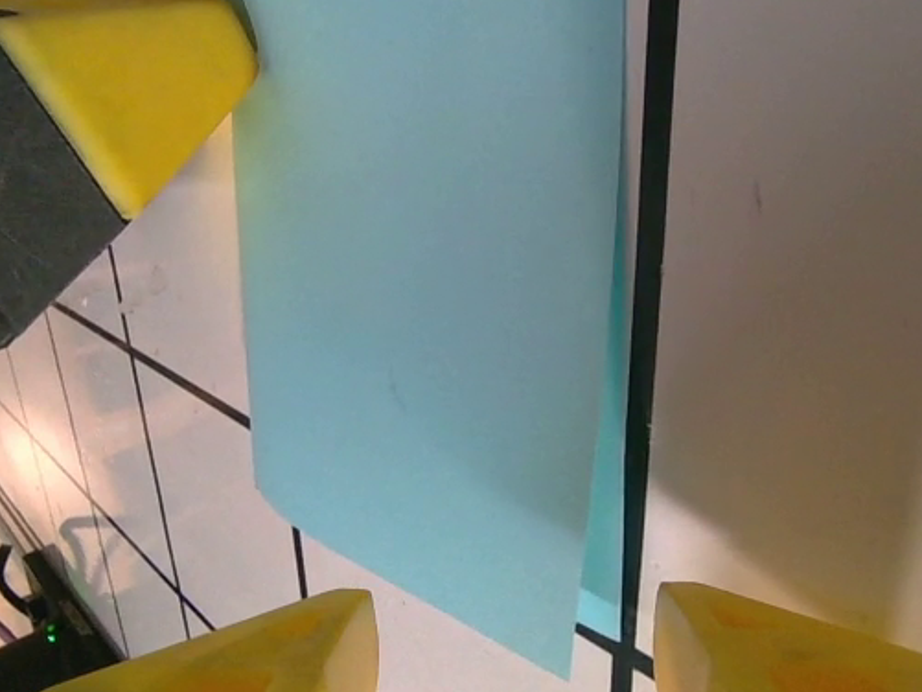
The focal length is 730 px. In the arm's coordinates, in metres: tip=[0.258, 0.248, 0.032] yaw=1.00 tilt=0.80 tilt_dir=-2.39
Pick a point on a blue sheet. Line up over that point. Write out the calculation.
Blue sheet: at (429, 118)
Spot straight below the gripper: (617, 554)
Error right in the image ≈ -0.035 m
Error up in the image ≈ 0.063 m
Image right, in the arm's axes = (cos(yaw), sin(yaw)) = (cos(1.00), sin(1.00)) = (0.540, 0.841)
Image up, in the arm's axes = (-sin(yaw), cos(yaw)) = (-0.841, 0.540)
Move = error right × image right + error up × image up = -0.035 × (0.540, 0.841) + 0.063 × (-0.841, 0.540) = (-0.072, 0.005) m
New position = tip + move = (0.258, 0.248) + (-0.072, 0.005) = (0.186, 0.253) m
Length of the move = √((-0.072)² + 0.005²) = 0.072 m
Lined up before moving (within 0.02 m)? 0.072 ≥ 0.02, so no
